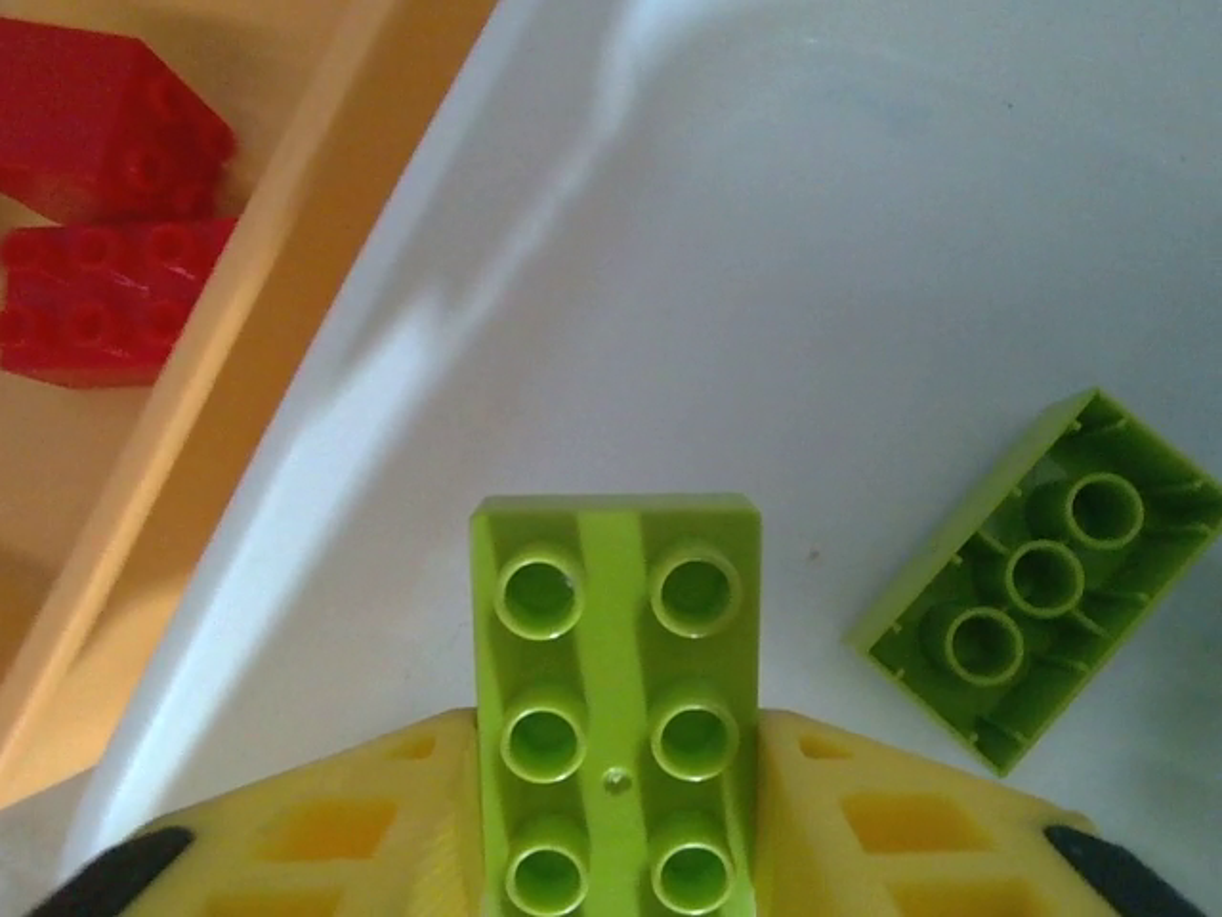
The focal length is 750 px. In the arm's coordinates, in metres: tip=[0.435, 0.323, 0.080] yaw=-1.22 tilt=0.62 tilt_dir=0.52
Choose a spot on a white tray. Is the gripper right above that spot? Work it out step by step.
White tray: at (783, 253)
Spot straight below the gripper: (616, 750)
Error right in the image ≈ 0.031 m
Error up in the image ≈ 0.092 m
Image right, in the arm's axes = (cos(yaw), sin(yaw)) = (cos(-1.22), sin(-1.22)) = (0.344, -0.939)
Image up, in the arm's axes = (-sin(yaw), cos(yaw)) = (0.939, 0.344)
Move = error right · image right + error up · image up = 0.031 · (0.344, -0.939) + 0.092 · (0.939, 0.344) = (0.097, 0.003) m
Target = tip + move = (0.435, 0.323) + (0.097, 0.003) = (0.532, 0.326) m
Length of the move = √(0.097² + 0.003²) = 0.097 m
Lined up (within 0.02 m)? 0.097 ≥ 0.02, so no
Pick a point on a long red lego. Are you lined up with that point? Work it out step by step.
Long red lego: at (107, 138)
Spot straight below the gripper: (616, 750)
Error right in the image ≈ -0.105 m
Error up in the image ≈ 0.110 m
Image right, in the arm's axes = (cos(yaw), sin(yaw)) = (cos(-1.22), sin(-1.22)) = (0.344, -0.939)
Image up, in the arm's axes = (-sin(yaw), cos(yaw)) = (0.939, 0.344)
Move = error right · image right + error up · image up = -0.105 · (0.344, -0.939) + 0.110 · (0.939, 0.344) = (0.067, 0.136) m
Target = tip + move = (0.435, 0.323) + (0.067, 0.136) = (0.502, 0.459) m
Length of the move = √(0.067² + 0.136²) = 0.152 m
Lined up (within 0.02 m)? 0.152 ≥ 0.02, so no
